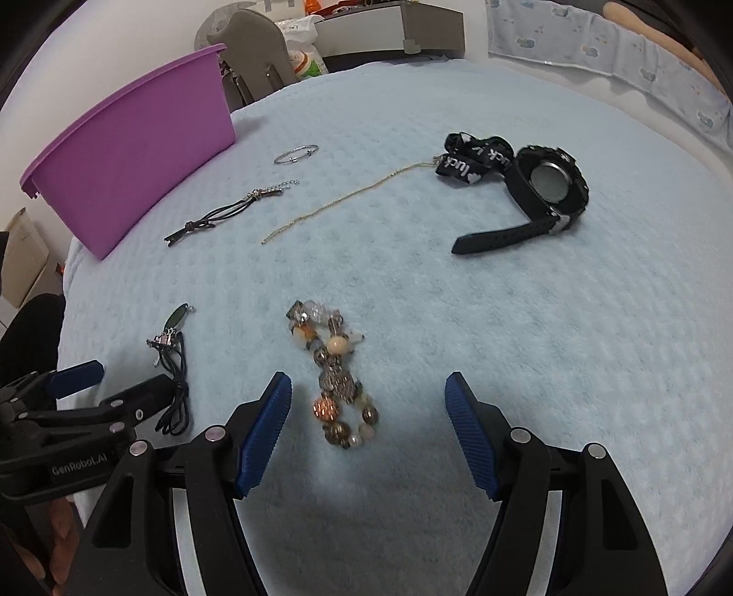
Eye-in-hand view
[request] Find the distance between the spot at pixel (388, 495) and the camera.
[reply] Approx. 0.096 meters.
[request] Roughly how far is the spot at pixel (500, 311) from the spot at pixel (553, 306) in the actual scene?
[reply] Approx. 0.035 meters.
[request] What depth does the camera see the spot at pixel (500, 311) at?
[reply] Approx. 0.136 meters.
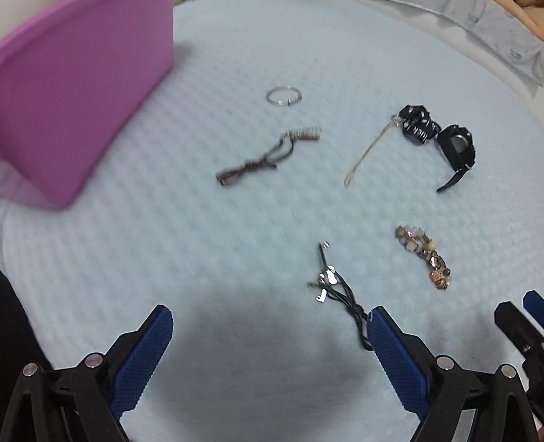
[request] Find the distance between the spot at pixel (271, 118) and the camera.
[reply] Approx. 0.289 meters.
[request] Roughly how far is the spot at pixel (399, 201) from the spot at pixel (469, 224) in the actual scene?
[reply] Approx. 0.112 meters.
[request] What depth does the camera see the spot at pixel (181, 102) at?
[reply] Approx. 0.293 meters.
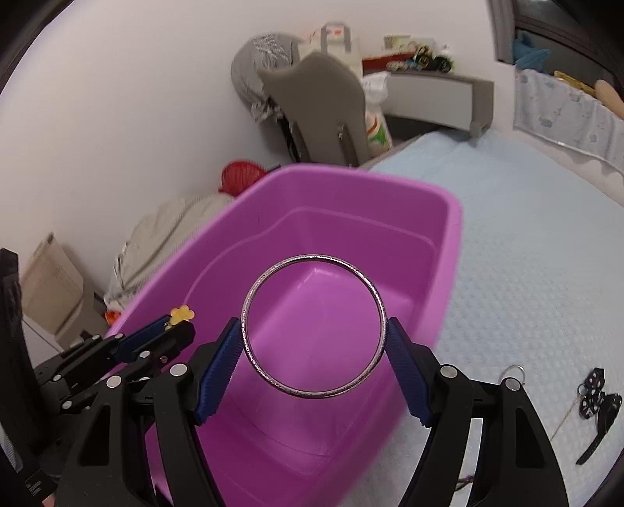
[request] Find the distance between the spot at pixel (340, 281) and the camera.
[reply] Approx. 0.397 meters.
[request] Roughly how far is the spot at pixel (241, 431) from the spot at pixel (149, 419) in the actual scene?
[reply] Approx. 0.258 meters.
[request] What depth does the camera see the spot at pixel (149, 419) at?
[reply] Approx. 0.063 meters.
